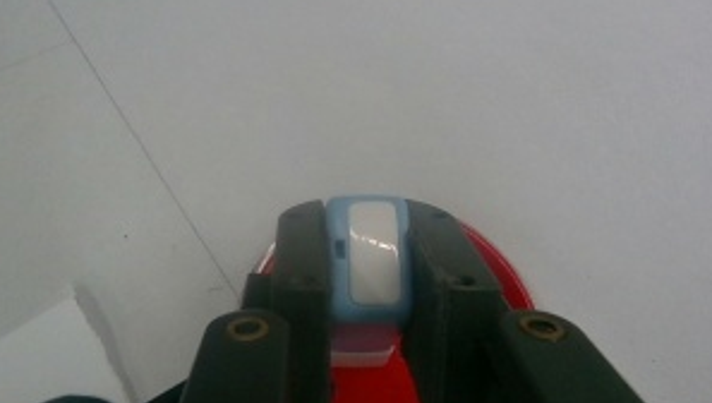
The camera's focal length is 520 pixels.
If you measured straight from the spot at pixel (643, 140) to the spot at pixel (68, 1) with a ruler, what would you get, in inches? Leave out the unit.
8.5
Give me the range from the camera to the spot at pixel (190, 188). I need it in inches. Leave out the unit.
6.3
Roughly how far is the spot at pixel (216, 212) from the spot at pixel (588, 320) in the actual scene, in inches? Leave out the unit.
4.5
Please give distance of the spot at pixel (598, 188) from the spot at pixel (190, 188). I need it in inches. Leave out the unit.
5.2
